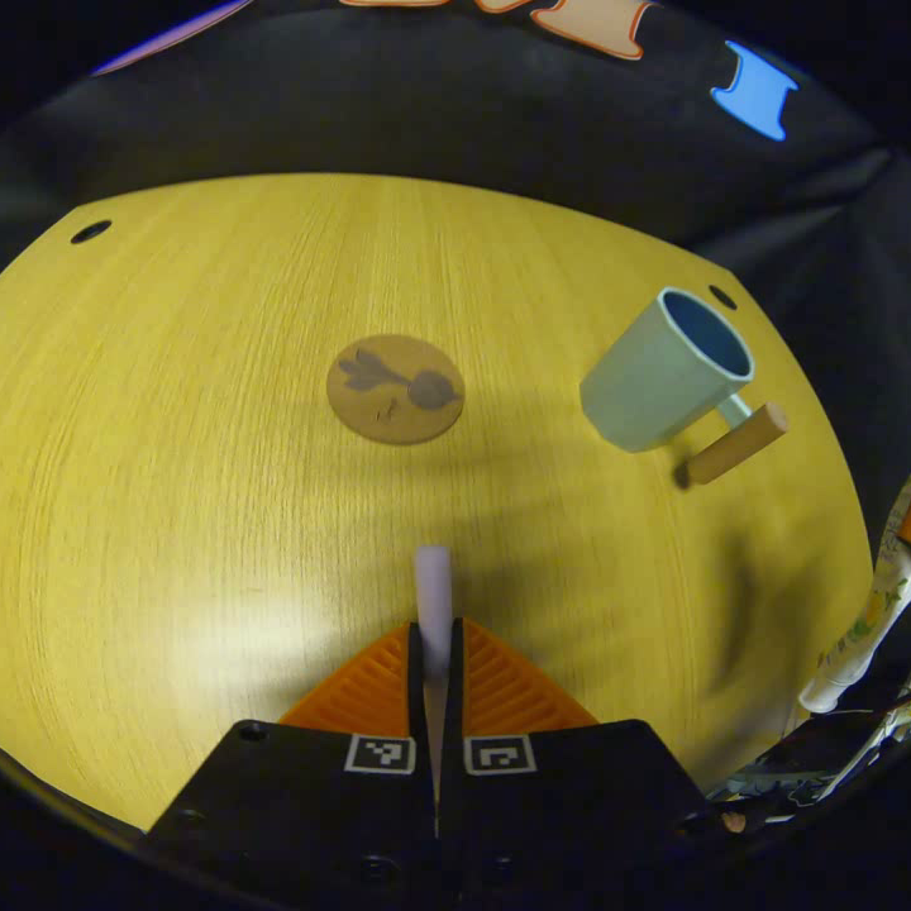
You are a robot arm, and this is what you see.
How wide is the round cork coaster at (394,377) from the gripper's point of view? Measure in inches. About 2.9 in.
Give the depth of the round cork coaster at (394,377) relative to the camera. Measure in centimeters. 21.8 cm, roughly.
